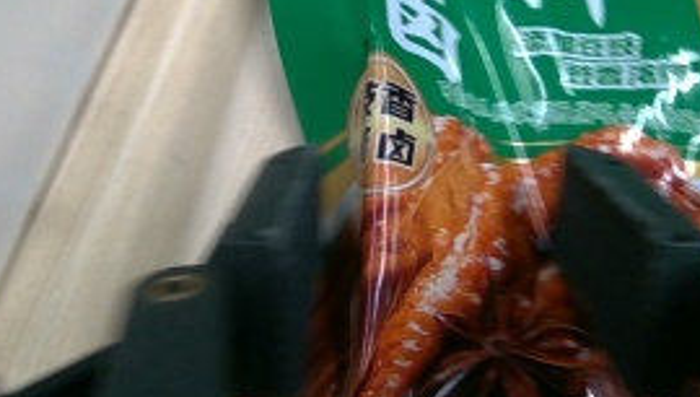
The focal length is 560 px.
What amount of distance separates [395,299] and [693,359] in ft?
0.129

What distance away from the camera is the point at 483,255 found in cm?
9.2

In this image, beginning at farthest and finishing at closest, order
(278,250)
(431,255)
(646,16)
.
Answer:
(646,16) → (431,255) → (278,250)

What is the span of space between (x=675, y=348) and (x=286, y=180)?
0.056m

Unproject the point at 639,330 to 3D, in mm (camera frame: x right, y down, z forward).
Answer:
(35, 16, 68)

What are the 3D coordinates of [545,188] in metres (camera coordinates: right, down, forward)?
(0.032, -0.002, 0.090)

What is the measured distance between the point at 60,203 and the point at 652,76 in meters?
0.120

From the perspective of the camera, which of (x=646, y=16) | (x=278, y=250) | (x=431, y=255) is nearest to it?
(x=278, y=250)

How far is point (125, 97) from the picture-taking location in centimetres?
12.3

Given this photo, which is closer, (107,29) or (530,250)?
(530,250)

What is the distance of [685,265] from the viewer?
6.3cm

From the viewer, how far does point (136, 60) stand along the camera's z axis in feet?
0.413

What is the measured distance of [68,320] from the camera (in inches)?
4.21

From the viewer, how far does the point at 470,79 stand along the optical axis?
10.8 centimetres

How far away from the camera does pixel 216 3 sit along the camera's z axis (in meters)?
0.131

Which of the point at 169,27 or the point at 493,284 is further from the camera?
the point at 169,27

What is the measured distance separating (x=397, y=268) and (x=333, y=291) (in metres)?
0.010

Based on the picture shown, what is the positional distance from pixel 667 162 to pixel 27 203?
119 millimetres

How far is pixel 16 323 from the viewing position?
107 mm

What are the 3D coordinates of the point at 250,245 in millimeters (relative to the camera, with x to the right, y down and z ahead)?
(-12, 5, 69)

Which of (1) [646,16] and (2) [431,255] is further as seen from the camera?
(1) [646,16]

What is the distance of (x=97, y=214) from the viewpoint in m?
0.114
